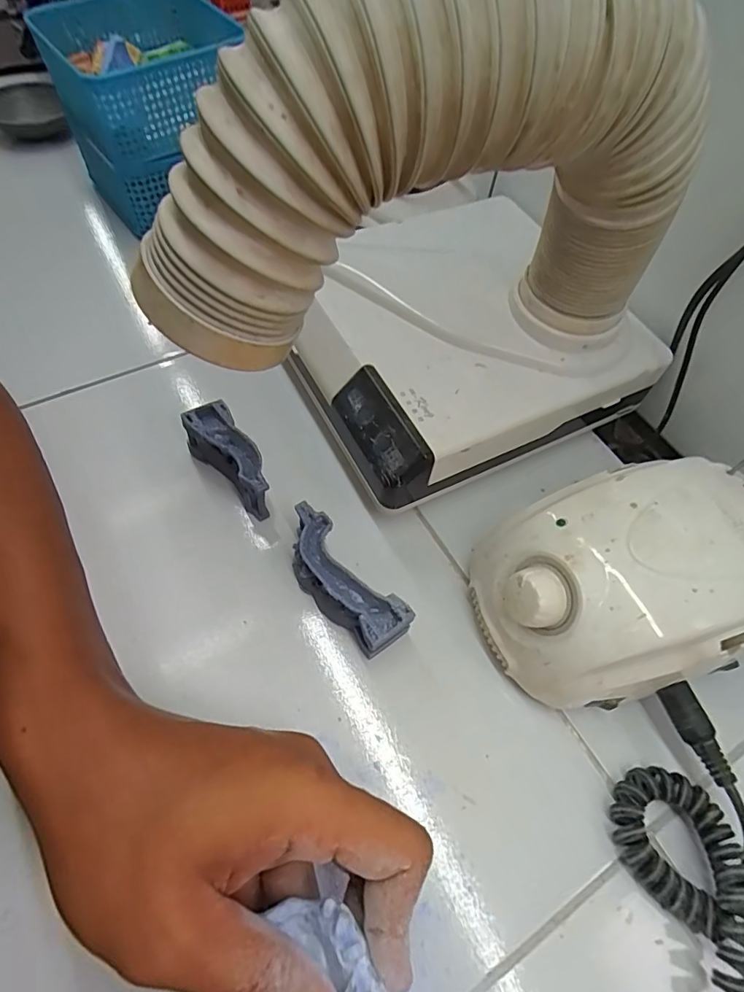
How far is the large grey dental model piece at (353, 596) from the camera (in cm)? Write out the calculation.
Opposite edges: (295, 505), (408, 630)
Physical size ≈ 9.4 cm
Size in pixels = √((408 − 295)² + (630 − 505)²) = 169 px
Focal length ≈ 500 px
Depth = focal length × physical size / size in pixels = 500 × 9.4 / 169 = 27.8 cm
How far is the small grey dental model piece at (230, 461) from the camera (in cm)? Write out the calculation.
Opposite edges: (188, 410), (268, 518)
Physical size ≈ 8.2 cm
Size in pixels = √((268 − 188)² + (518 − 410)²) = 134 px
Depth = focal length × physical size / size in pixels = 500 × 8.2 / 134 = 30.6 cm
